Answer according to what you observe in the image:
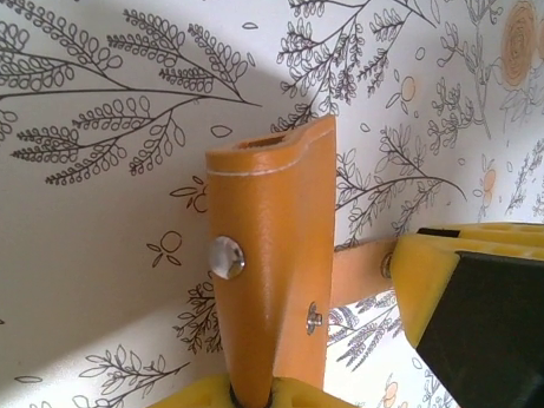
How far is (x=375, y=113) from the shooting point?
0.533ft

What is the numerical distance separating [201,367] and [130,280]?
0.04 m

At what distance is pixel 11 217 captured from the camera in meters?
0.09

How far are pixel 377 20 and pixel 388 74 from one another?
19 mm

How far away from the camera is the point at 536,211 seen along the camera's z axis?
0.30m

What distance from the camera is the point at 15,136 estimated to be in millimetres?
85

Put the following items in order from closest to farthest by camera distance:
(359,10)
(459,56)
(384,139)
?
1. (359,10)
2. (384,139)
3. (459,56)

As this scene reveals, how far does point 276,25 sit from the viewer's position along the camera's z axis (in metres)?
0.12

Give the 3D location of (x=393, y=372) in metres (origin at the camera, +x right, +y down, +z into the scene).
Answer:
(0.055, 0.077, 0.208)

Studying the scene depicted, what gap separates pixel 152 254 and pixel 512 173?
22.2cm

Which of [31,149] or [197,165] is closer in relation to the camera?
[31,149]

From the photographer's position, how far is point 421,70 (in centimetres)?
17.7

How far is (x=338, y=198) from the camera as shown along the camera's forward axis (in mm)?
156

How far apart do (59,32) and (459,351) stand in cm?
13.6

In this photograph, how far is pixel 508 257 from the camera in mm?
134

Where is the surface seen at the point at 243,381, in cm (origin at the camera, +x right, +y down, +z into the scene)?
(-0.5, 3.0, 7.5)

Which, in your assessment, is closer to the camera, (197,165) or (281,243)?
(281,243)

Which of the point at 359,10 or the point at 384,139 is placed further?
the point at 384,139

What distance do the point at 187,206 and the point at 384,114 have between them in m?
0.09

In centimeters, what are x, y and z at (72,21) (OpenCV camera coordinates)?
(-3.9, -3.5, 8.9)

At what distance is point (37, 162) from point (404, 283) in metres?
0.12

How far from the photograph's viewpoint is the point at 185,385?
0.406 feet

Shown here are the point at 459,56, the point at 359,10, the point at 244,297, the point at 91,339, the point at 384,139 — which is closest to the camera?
the point at 244,297
